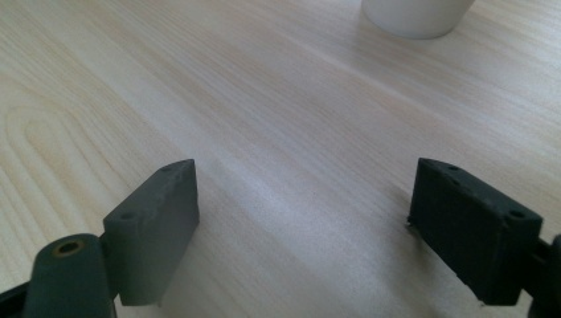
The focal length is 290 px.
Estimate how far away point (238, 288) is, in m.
0.095
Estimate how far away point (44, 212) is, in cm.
10.4
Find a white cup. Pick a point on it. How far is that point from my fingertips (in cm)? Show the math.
Where the fingertips would meet: pixel (302, 175), depth ≈ 11.2 cm
White cup: pixel (416, 19), depth ≈ 16.3 cm
Ahead = object depth − fingertip depth = 16.3 − 11.2 = 5.1 cm
Right of the fingertips ≈ 6.9 cm
Down from the fingertips ≈ -8.6 cm
Distance = √(ahead² + right² + down²) = √(5.1² + 6.9² + (-8.6)²) = 12.1 cm
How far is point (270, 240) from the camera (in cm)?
10.3
